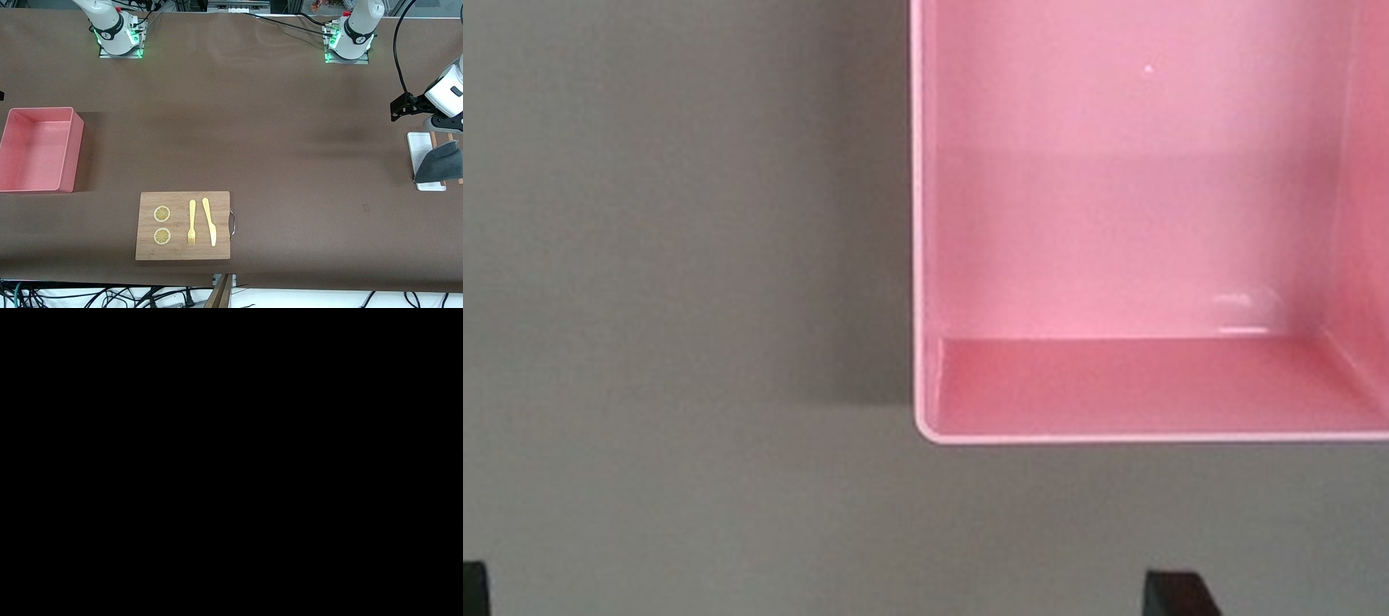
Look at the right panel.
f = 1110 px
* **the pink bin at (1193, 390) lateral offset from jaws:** 16.2 centimeters right
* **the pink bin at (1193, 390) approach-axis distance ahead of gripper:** 38.8 centimeters
